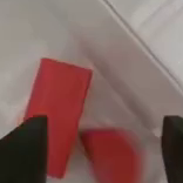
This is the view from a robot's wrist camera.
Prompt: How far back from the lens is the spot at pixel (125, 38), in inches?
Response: around 7 inches

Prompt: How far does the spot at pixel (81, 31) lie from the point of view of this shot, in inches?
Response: around 9 inches

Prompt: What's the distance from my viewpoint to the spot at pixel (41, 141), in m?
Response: around 0.09 meters

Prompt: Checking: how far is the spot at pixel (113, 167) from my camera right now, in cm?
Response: around 21 centimeters

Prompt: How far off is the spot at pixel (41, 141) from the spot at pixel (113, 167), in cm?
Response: around 13 centimeters

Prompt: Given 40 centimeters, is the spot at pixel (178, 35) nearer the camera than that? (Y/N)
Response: Y

